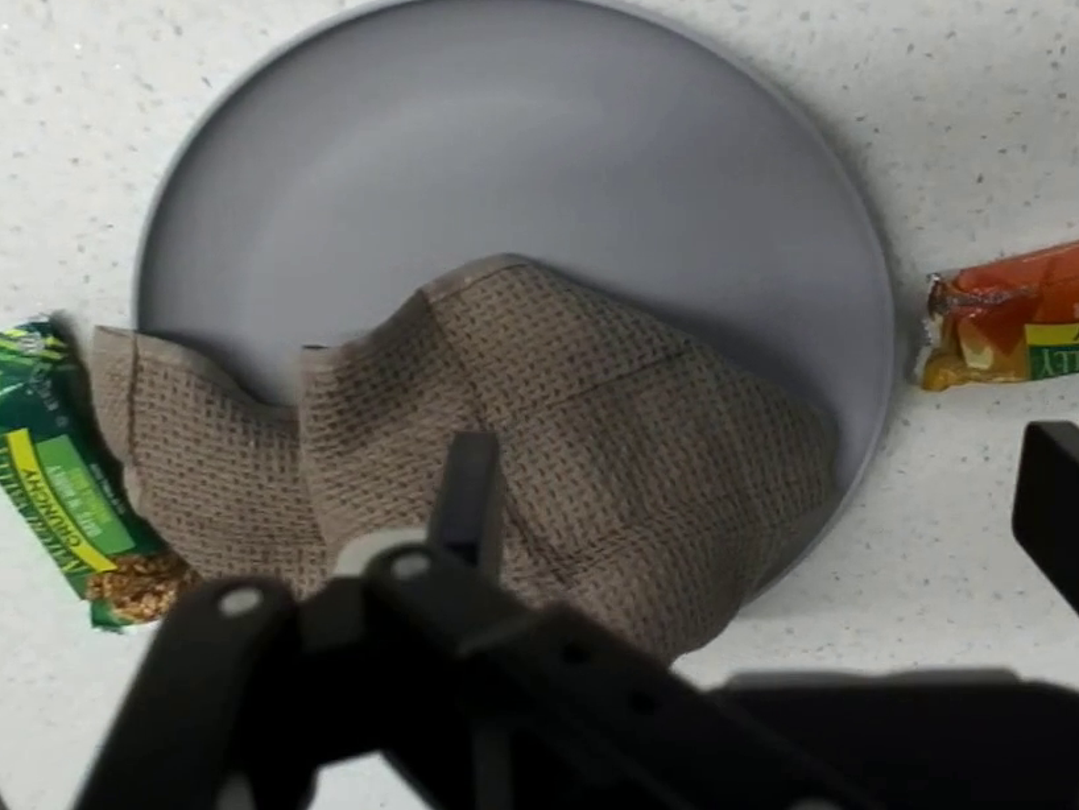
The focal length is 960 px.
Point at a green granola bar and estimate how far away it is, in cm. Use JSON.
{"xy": [9, 385], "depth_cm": 34.0}
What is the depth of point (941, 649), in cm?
41.4
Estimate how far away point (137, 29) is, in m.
0.305
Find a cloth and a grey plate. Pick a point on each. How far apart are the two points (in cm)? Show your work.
Cloth: pixel (666, 458), depth ≈ 31.1 cm
Grey plate: pixel (484, 119), depth ≈ 31.3 cm
Offset across the image ≈ 12.5 cm
Depth offset = 31.3 − 31.1 = 0.2 cm
Straight-line distance = √(offset across the image² + depth offset²) = √(12.5² + 0.2²) = 12.5 cm
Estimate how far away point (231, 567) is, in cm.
35.5
